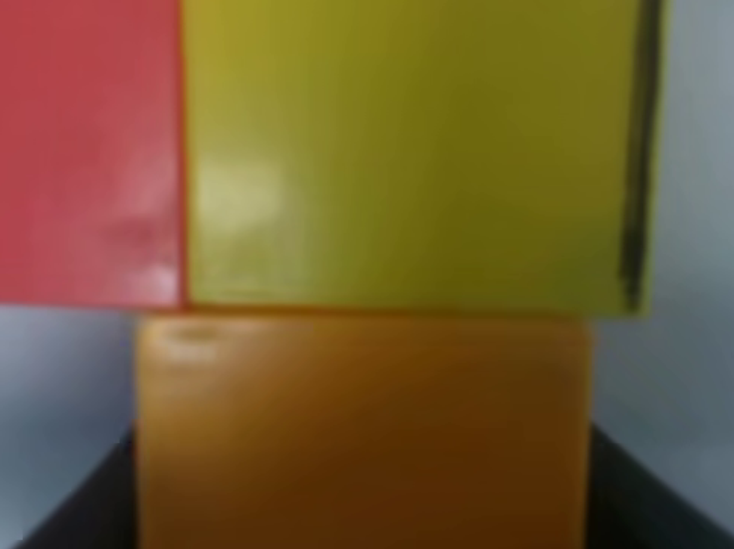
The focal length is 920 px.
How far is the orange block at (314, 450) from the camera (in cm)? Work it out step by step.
Actual span: about 4.0 cm
Endpoints: (136, 450), (587, 450)
Span in pixels = 587 - 136 = 451 px
Distance = focal length * actual span / span in pixels = 920 * 4.0 / 451 = 8.2 cm
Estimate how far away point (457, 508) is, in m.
0.082
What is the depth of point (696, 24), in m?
0.107
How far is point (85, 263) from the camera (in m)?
0.075
